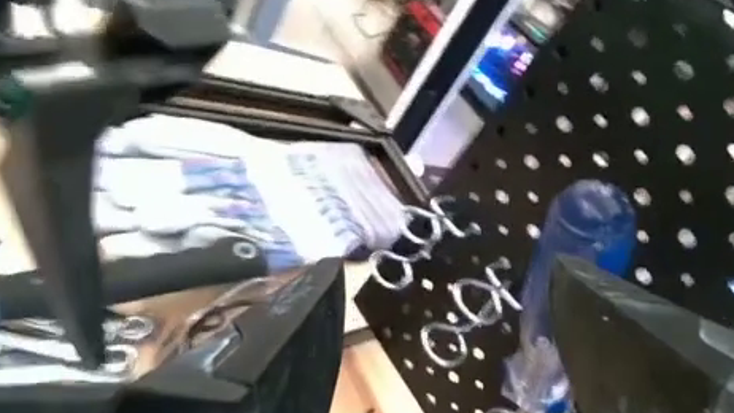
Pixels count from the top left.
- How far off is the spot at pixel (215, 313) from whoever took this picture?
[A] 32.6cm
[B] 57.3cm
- A
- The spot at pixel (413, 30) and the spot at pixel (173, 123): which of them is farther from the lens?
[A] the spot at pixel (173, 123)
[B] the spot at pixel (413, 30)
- B
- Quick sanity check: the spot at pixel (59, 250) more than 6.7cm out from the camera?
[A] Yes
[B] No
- A
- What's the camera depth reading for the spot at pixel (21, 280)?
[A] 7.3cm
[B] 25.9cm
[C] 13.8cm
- B
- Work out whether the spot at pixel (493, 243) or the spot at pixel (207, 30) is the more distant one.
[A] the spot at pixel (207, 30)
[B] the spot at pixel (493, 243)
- B
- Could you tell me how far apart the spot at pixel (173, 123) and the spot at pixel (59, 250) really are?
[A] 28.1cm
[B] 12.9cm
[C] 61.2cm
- A
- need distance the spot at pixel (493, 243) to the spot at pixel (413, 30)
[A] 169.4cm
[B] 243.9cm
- B
